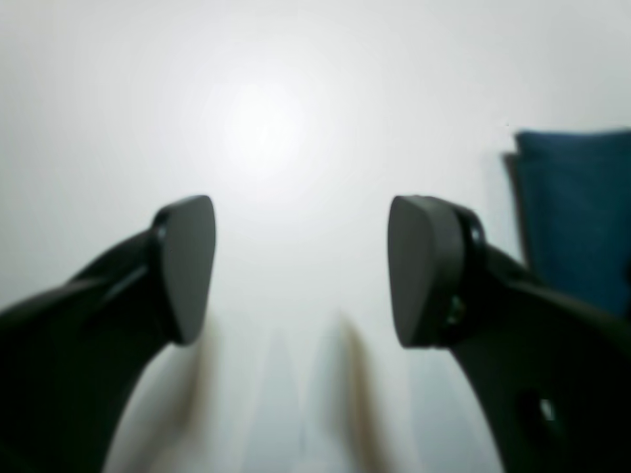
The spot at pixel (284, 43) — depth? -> 193 millimeters
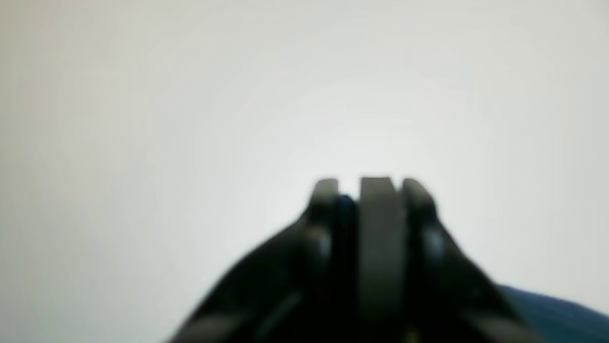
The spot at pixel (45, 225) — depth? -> 211 millimeters
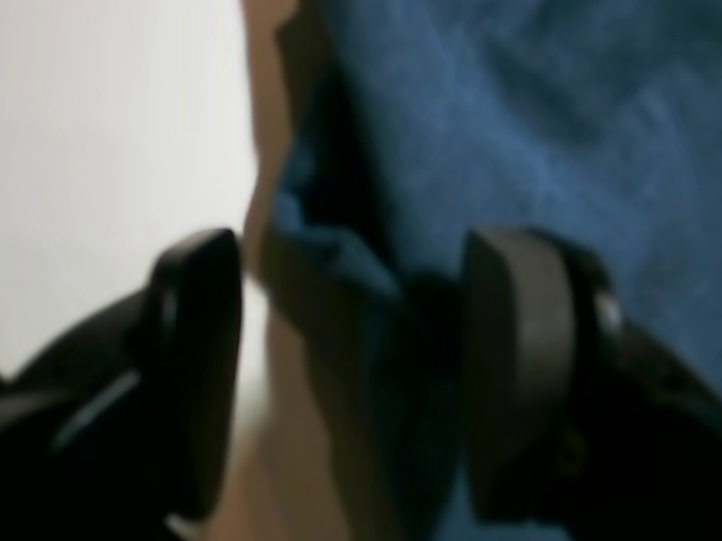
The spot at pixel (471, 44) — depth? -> 142 millimeters
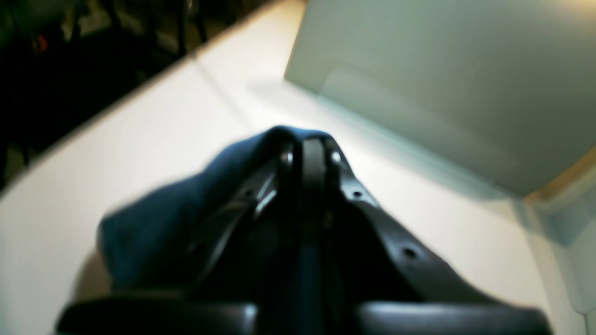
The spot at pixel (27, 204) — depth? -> 286 millimeters
